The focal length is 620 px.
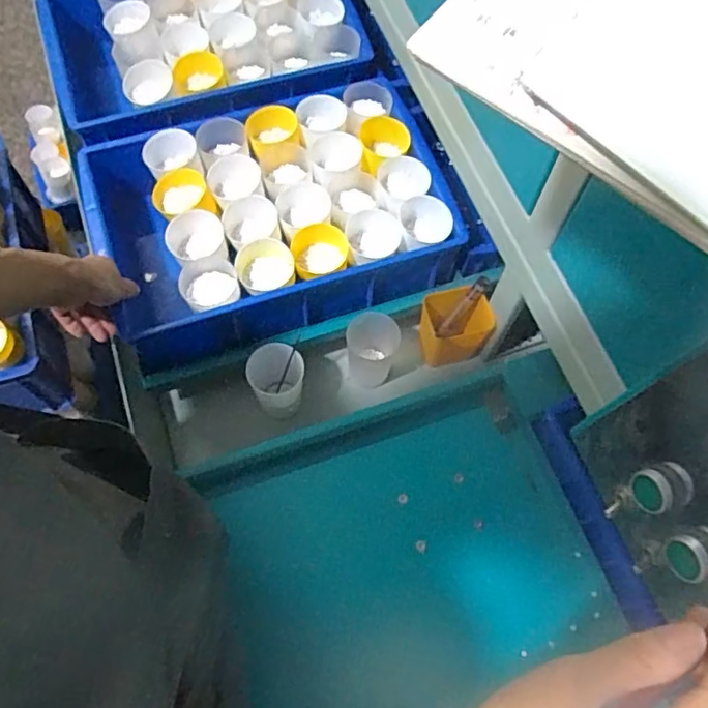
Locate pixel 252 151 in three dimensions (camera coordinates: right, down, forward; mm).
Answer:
(-122, -243, 740)

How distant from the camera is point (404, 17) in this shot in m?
0.707

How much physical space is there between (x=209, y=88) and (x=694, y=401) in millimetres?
667

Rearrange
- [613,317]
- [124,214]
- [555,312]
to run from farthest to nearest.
[124,214] > [555,312] > [613,317]

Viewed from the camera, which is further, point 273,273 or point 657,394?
point 273,273

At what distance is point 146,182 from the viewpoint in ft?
2.456

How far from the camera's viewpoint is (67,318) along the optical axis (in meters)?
0.659

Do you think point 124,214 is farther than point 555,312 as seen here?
Yes

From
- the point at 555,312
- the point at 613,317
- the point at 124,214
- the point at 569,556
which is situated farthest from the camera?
the point at 124,214

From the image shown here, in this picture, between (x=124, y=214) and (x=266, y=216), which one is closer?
(x=266, y=216)

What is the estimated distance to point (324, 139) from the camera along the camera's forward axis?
28.99 inches

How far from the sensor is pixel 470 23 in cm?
26.9

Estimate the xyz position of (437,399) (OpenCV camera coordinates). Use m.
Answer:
(0.097, 0.052, 0.714)

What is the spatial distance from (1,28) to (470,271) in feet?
5.623

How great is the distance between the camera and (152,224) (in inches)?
30.22

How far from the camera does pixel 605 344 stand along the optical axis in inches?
20.90

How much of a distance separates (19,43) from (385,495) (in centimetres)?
169.7

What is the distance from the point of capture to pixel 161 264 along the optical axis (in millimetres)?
789

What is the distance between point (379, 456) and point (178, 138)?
1.442 ft

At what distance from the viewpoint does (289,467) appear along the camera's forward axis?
2.231 ft

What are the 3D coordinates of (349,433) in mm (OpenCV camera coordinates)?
(-5, 89, 697)

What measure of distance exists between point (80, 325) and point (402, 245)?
0.365 metres

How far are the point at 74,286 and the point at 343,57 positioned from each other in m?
0.471
